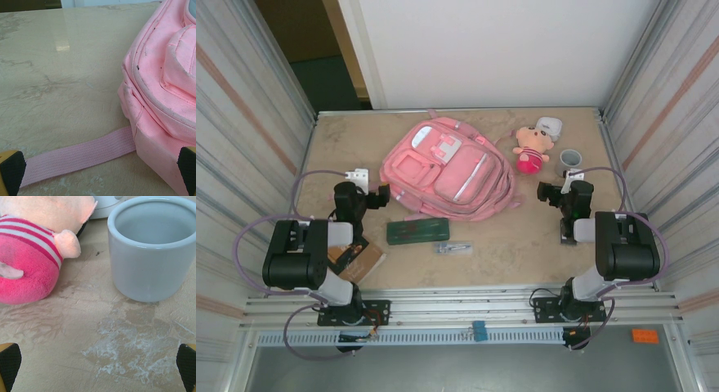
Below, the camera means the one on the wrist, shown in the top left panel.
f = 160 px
What's the distance from my viewpoint to the backpack at (x=182, y=81)? (in inches) 5.1 inches
The backpack at (x=182, y=81) — how much sideways and how much up or down to line up? (in inches) 2.5 inches right / 1.1 inches up
